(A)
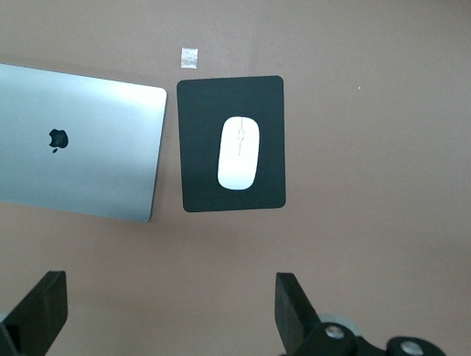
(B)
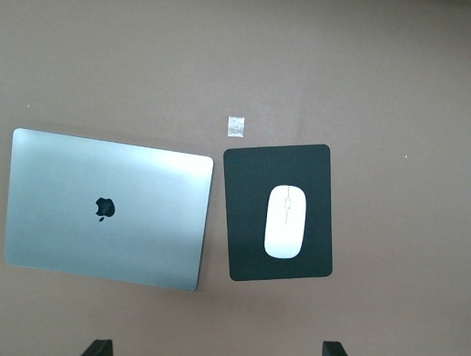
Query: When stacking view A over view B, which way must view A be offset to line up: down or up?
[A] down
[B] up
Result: A
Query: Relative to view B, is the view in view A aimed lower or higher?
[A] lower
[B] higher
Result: A
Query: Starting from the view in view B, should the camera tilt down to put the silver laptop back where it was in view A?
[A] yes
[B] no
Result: A
